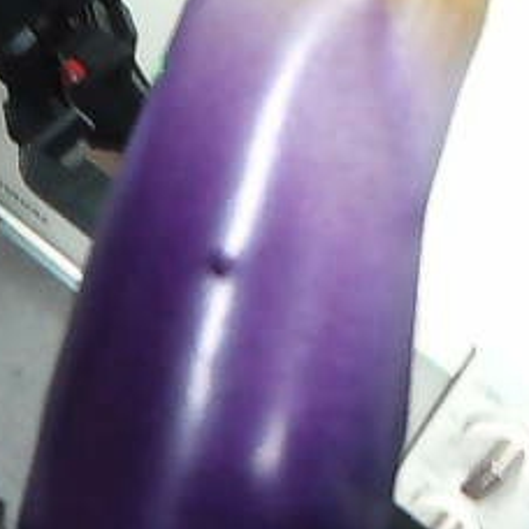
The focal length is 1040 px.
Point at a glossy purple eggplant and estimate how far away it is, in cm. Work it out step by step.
Location: (267, 319)
Opposite edges: (96, 248), (417, 298)
Size in pixels = √((417 − 96)² + (298 − 248)²) = 325 px
Actual size ≈ 3.4 cm
Distance = focal length × actual size / size in pixels = 1040 × 3.4 / 325 = 10.9 cm
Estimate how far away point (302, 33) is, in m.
0.11
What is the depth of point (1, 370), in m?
0.59
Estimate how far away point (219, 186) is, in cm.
10.3
